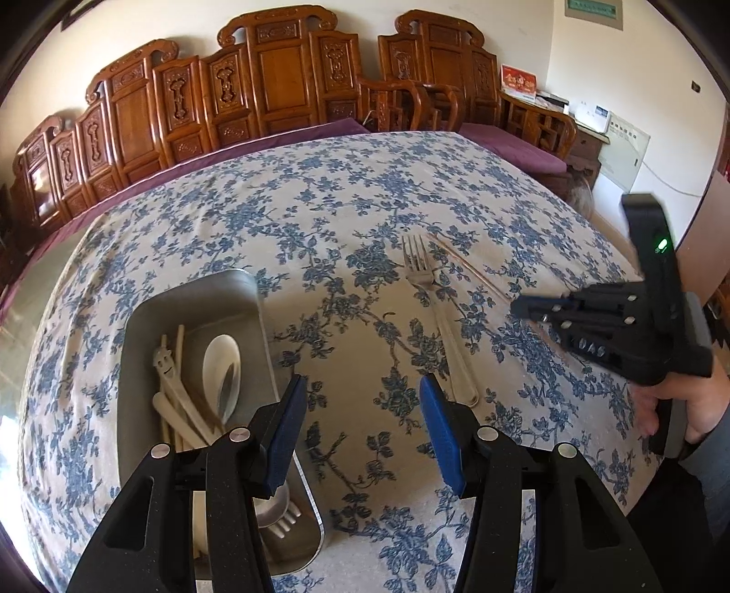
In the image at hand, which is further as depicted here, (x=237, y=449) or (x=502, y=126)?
(x=502, y=126)

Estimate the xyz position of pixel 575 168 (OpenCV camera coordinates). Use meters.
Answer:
(1.163, -0.783, 1.075)

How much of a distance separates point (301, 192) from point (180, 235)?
193mm

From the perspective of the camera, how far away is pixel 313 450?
0.171 metres

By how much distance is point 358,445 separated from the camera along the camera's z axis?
0.174 m

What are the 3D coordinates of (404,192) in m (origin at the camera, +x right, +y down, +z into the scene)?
(0.058, -0.173, 0.385)

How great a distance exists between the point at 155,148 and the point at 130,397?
128.1 centimetres

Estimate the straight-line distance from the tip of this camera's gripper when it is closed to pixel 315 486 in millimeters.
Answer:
90

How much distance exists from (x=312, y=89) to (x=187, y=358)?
1232 millimetres

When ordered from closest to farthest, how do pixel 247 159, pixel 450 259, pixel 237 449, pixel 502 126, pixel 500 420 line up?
pixel 237 449 → pixel 500 420 → pixel 450 259 → pixel 247 159 → pixel 502 126

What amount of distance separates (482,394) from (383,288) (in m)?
0.130

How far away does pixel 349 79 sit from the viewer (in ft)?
3.080

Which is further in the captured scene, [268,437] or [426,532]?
[426,532]

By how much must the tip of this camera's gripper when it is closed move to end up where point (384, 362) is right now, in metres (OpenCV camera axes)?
(0.016, 0.006, 0.084)

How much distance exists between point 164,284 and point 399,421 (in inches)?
11.75

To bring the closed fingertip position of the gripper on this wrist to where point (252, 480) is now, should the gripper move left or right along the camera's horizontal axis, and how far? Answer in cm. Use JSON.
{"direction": "left", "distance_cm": 3.0}

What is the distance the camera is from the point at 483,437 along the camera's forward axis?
2.92 inches

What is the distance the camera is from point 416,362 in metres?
0.214

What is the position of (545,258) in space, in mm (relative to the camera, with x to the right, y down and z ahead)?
(230, -66, 299)

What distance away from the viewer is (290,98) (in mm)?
923

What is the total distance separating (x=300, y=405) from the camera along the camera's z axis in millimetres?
105

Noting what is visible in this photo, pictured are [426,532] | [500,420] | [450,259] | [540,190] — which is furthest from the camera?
[540,190]

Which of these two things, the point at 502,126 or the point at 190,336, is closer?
the point at 190,336

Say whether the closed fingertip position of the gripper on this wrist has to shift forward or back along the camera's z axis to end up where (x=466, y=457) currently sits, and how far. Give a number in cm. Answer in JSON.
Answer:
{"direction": "back", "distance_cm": 6.0}

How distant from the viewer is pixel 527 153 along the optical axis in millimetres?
848

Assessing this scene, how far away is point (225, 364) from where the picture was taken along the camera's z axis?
190 mm

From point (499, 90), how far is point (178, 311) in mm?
1775
